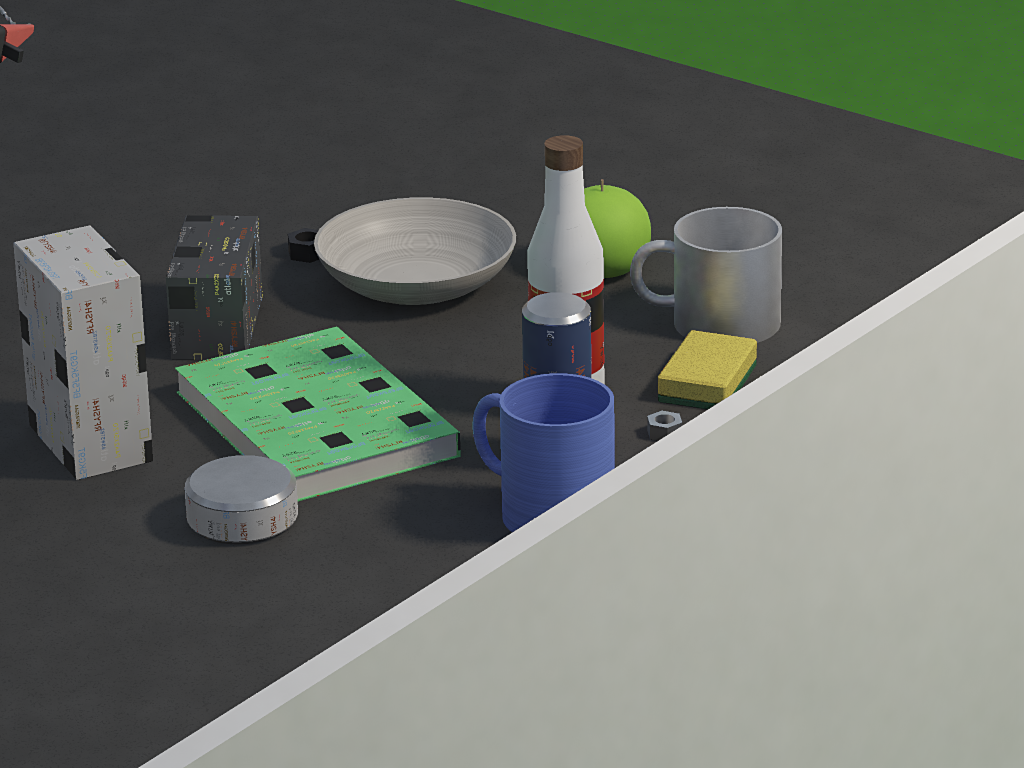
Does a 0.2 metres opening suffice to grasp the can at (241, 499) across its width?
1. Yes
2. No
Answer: 1.
